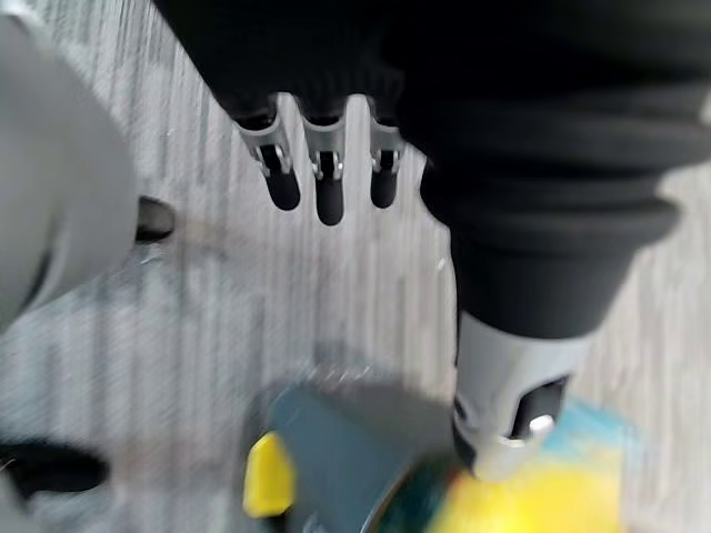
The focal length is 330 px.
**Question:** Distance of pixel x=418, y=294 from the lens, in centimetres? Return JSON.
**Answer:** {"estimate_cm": 74.9}

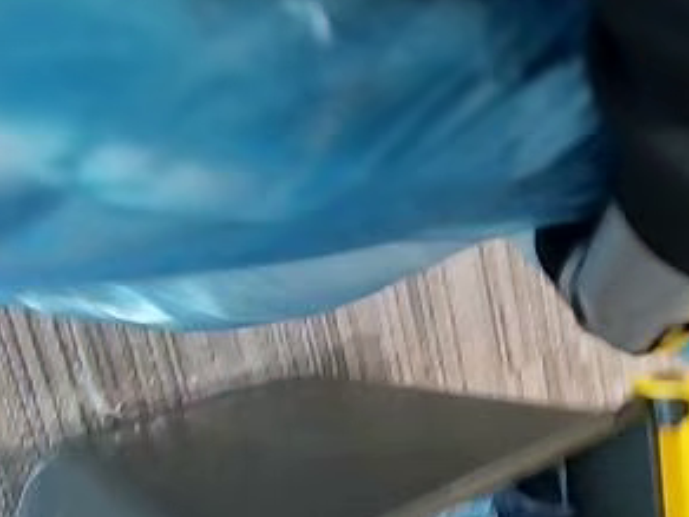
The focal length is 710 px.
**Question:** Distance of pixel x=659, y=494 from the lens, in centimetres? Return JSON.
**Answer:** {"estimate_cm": 35.3}

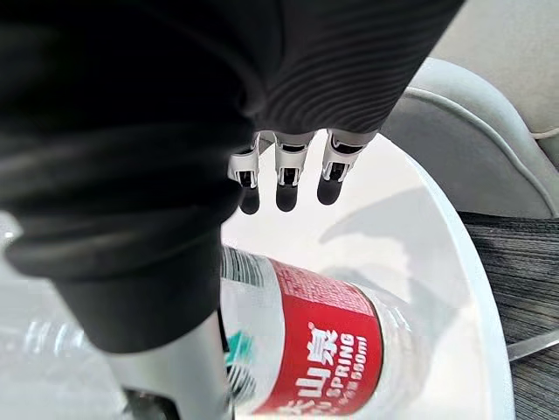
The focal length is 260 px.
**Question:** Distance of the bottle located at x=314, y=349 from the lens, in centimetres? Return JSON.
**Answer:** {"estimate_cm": 11.6}

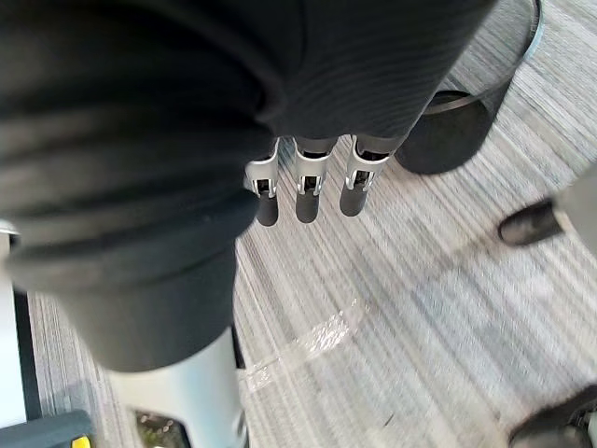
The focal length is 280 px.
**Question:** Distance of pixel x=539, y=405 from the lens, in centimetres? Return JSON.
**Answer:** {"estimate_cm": 44.3}

